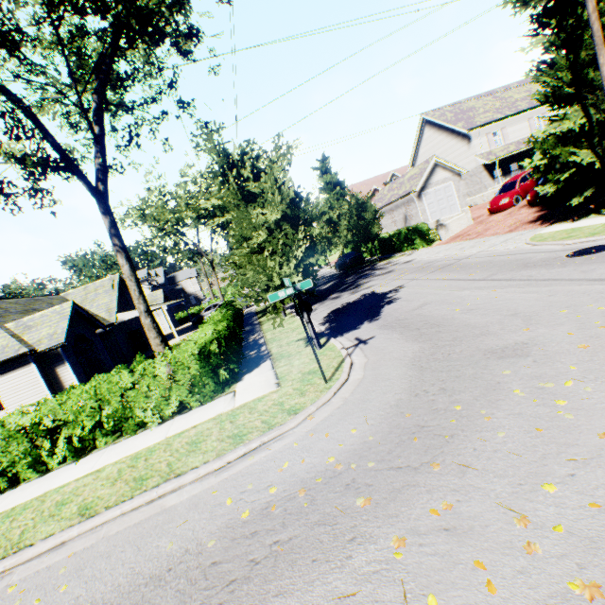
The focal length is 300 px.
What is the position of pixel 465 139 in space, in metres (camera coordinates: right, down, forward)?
(16.16, -16.16, 29.97)

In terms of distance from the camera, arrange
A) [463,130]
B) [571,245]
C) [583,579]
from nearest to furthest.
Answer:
[583,579], [571,245], [463,130]

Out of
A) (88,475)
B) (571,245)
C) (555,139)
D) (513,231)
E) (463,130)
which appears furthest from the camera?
(463,130)

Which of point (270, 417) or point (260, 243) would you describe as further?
point (260, 243)

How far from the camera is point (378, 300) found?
42.6ft

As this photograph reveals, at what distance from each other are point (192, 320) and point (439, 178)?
2897 cm

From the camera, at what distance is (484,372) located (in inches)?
197

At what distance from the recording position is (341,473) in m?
4.03

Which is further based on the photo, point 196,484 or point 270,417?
point 270,417

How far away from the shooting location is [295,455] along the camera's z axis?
4785mm

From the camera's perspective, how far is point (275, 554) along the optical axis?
10.7ft

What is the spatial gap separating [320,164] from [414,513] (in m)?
45.7

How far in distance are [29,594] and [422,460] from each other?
217 inches

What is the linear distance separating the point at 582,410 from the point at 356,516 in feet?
9.57

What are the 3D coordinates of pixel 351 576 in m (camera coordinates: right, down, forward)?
(0.45, 2.51, 2.77)

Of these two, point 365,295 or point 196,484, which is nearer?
point 196,484

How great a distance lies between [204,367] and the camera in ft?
27.3

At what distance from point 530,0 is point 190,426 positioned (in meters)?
18.9

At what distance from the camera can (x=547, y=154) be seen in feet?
41.0

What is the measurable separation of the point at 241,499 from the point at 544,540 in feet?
11.4

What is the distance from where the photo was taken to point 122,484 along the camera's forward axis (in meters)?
5.75

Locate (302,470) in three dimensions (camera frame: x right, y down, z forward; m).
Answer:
(-0.01, 2.43, 4.39)

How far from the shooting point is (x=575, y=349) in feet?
15.5
